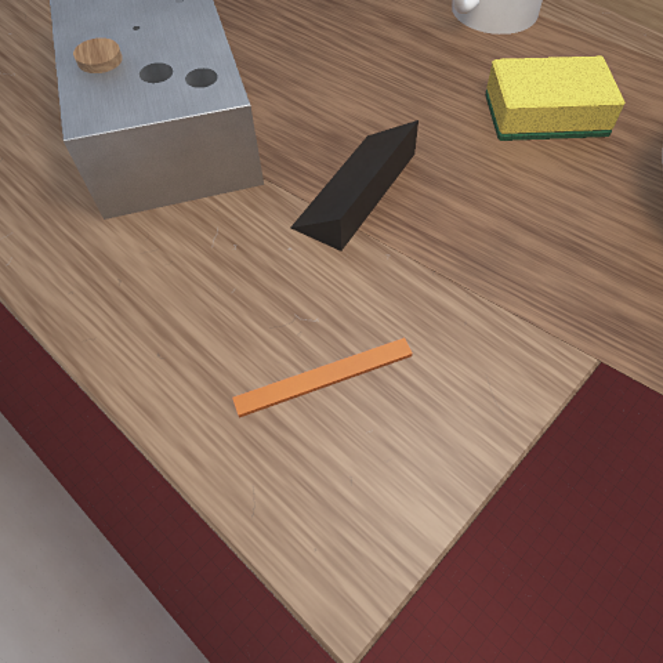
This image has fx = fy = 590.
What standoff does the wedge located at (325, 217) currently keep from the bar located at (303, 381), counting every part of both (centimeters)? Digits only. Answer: 8
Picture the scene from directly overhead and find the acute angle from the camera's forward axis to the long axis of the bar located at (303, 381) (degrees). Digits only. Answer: 72
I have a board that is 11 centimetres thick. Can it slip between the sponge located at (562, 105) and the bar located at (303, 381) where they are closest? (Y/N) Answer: Y.
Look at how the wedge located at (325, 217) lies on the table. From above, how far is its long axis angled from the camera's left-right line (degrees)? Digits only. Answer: 59
